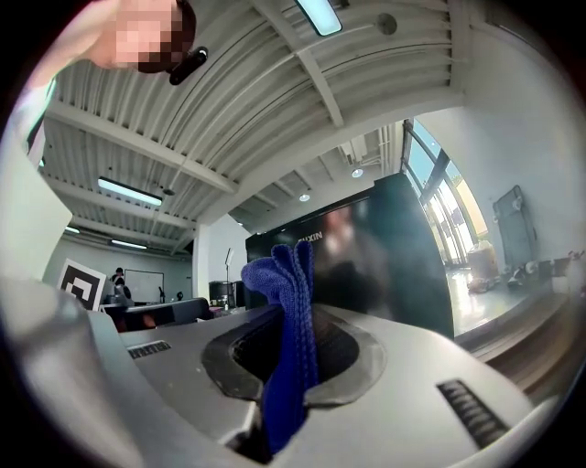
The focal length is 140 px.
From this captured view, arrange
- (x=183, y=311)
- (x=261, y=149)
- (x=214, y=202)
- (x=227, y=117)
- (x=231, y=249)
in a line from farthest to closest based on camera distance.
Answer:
1. (x=231, y=249)
2. (x=214, y=202)
3. (x=261, y=149)
4. (x=227, y=117)
5. (x=183, y=311)

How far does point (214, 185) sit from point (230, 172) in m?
0.336

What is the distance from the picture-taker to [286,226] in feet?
0.981

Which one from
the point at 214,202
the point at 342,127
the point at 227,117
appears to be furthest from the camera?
the point at 214,202

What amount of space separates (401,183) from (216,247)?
12.985 ft

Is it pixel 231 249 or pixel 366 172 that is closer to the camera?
pixel 231 249

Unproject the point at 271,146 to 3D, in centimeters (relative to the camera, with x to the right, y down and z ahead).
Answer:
(-37.7, -128.4, 177.6)

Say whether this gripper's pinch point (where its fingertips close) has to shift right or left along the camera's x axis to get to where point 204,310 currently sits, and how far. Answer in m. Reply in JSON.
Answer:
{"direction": "left", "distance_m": 0.128}

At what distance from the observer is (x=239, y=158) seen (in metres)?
1.843

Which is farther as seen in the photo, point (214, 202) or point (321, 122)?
point (214, 202)

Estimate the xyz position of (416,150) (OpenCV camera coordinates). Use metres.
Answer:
(3.697, -2.665, 3.104)

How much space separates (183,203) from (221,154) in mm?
1525

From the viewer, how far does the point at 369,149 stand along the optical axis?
166.80 inches

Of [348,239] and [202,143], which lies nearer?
[348,239]

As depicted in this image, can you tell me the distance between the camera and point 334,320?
7.7 cm

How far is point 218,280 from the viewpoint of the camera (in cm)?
311.3

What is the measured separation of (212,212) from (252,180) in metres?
1.249

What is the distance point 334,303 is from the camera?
0.217m

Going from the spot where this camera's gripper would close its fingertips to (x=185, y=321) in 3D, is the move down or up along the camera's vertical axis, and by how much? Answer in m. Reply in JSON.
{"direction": "down", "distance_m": 0.070}

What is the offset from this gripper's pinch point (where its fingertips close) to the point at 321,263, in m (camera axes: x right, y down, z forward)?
(0.050, -0.003, 0.135)

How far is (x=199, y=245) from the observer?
281.5cm

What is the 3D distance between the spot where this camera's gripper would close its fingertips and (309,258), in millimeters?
39

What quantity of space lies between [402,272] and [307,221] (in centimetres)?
18.8

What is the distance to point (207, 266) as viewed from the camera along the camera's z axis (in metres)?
2.879

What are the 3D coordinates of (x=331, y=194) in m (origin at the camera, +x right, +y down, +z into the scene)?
(1.453, -1.753, 5.637)

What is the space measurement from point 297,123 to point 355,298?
6.625 ft

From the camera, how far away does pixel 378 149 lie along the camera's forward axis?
13.870 ft
